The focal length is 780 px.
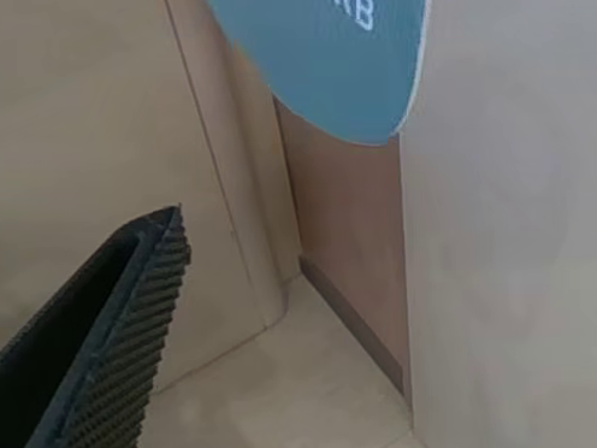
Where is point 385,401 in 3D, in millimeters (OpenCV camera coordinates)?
(113, 226, 967)

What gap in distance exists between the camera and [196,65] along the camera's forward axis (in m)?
0.84

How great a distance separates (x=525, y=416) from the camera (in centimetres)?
65.4

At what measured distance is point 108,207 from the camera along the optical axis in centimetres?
87.6

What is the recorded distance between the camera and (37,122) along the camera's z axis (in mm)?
781

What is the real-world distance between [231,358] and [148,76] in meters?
0.42

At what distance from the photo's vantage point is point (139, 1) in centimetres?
76.9

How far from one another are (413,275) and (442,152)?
18.2 cm

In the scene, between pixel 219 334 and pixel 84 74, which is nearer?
pixel 84 74

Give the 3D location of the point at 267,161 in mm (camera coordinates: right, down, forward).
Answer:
(-34, -74, 974)

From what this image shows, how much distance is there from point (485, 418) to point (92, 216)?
46.9cm

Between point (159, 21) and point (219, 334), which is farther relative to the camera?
point (219, 334)

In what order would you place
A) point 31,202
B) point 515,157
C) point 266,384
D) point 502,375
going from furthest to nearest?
point 266,384 > point 31,202 > point 502,375 > point 515,157

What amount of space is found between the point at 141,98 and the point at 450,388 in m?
0.43

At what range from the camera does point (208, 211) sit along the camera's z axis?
96.0cm

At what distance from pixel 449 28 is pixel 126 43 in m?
0.39

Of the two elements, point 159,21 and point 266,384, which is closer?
point 159,21

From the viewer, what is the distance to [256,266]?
41.46 inches

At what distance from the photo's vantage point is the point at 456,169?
0.57 meters

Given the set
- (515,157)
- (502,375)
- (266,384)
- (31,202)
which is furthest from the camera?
(266,384)

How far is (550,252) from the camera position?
0.51m

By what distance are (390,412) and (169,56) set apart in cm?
49.3

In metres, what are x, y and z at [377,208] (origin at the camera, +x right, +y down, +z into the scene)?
(0.085, -0.015, 0.816)
